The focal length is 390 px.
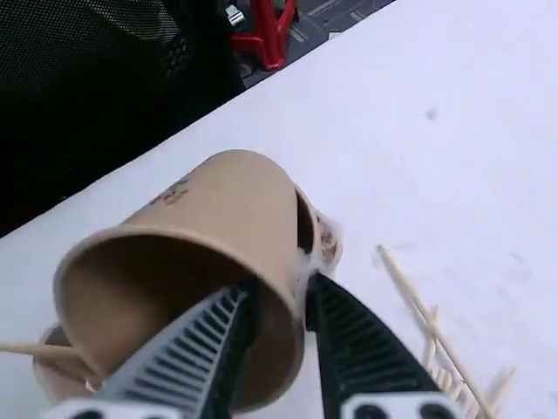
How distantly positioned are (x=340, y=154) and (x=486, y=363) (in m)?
0.22

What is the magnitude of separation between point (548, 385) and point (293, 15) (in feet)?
4.84

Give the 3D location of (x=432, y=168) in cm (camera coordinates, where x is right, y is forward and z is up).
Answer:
(14.8, 37.9, 4.0)

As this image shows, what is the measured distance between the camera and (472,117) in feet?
1.30

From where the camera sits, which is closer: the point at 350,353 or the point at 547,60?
the point at 350,353

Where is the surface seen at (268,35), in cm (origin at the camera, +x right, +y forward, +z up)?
(-3.3, 133.9, 59.0)

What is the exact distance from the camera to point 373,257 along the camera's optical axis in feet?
1.15

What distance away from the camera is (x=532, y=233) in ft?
1.12

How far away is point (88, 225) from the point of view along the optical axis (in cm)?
39.9

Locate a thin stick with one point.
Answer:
[19,350]

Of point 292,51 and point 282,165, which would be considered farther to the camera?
point 292,51

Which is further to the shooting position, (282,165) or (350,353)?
(282,165)

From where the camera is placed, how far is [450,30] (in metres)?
0.45

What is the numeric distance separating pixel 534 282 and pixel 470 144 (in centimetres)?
13.9

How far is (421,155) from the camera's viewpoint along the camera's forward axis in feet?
1.27

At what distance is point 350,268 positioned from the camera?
349mm

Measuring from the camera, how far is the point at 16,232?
406 mm

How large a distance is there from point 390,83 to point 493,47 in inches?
4.75
